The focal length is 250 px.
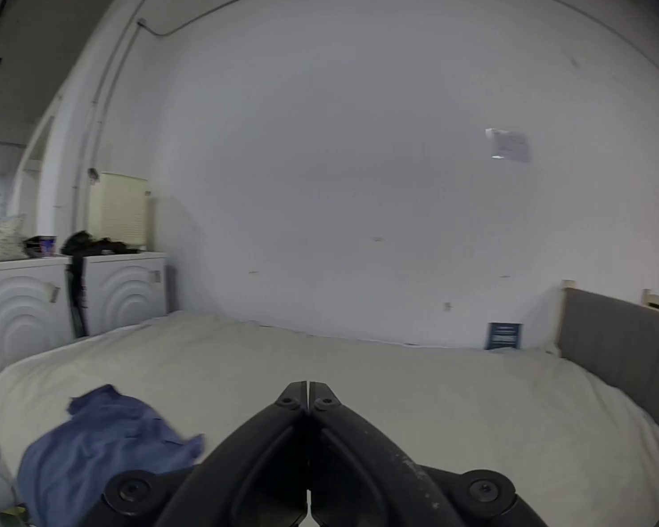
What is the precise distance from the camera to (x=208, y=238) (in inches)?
55.40

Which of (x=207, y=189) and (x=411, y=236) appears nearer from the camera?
(x=411, y=236)

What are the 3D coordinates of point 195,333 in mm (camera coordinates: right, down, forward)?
(-581, 303, 973)

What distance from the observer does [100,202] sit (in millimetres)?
1057

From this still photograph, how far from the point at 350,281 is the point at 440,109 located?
976 millimetres

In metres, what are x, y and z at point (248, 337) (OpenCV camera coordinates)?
(-0.346, 0.314, 1.015)

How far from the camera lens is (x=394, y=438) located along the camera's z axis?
0.448 metres

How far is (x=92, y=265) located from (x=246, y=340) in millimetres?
862

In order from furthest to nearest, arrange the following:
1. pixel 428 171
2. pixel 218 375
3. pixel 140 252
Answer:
pixel 140 252 → pixel 428 171 → pixel 218 375

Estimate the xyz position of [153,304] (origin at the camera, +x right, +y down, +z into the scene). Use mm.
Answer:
(-1048, 238, 1260)

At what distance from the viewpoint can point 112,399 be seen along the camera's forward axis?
39.2 cm

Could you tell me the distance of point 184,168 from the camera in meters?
1.452

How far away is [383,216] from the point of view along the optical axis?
44.87 inches

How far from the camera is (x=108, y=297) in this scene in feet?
3.112

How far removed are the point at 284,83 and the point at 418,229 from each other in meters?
1.120

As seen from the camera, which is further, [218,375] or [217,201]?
[217,201]

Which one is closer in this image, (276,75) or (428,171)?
(428,171)

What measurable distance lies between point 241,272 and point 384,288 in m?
0.774

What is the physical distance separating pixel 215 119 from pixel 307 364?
1554 mm

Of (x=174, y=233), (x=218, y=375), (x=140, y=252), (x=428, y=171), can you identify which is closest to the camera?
(x=218, y=375)

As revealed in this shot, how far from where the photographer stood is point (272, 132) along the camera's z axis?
1.271 metres

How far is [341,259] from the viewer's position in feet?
3.921

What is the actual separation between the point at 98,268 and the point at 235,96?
130.2 cm
